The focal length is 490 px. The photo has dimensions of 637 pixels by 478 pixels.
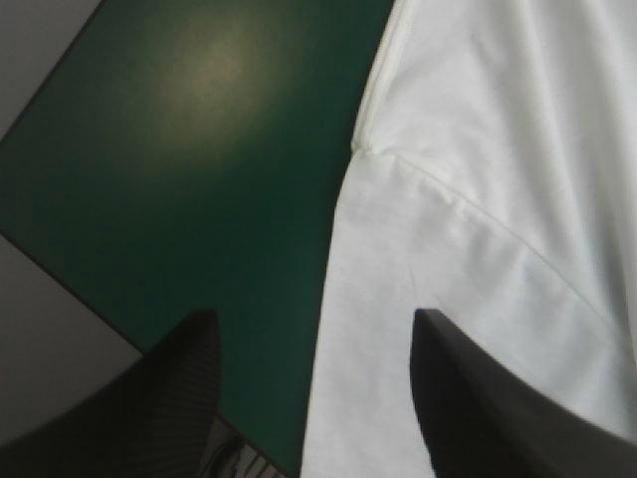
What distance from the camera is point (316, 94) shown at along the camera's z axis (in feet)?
0.781

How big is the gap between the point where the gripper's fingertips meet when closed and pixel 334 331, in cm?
12.8

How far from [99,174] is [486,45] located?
198 millimetres

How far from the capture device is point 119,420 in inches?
2.83

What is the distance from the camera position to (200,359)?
101 mm

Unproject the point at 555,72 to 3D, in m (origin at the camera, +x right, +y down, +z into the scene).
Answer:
(0.107, -0.063, 0.221)

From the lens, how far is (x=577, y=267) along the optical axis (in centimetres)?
22.9

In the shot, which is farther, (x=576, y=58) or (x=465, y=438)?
(x=576, y=58)

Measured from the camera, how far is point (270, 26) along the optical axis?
0.774 feet

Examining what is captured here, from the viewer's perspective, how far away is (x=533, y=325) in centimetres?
23.5

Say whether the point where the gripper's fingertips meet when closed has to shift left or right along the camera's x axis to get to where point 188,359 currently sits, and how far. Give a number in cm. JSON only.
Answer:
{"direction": "left", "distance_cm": 2.5}

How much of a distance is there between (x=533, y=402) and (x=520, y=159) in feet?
0.558

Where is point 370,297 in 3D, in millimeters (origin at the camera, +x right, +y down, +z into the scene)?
(28, 41, 242)

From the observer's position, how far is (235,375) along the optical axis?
25.6cm

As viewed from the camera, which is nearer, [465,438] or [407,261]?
[465,438]

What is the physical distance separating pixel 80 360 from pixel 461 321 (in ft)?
0.632

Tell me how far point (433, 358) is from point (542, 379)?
168 mm

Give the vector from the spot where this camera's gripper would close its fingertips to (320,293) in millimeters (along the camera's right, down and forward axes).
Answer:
(2, 8, 127)

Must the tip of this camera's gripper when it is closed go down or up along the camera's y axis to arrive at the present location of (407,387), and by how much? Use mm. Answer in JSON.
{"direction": "down", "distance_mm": 54}

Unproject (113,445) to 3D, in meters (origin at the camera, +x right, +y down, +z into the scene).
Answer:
(-0.026, 0.030, 0.065)

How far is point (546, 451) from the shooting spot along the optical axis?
6.4 centimetres

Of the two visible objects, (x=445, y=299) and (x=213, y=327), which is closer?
(x=213, y=327)

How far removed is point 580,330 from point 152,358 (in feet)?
0.691

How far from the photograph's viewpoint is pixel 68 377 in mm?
255

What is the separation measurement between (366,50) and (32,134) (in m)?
0.174
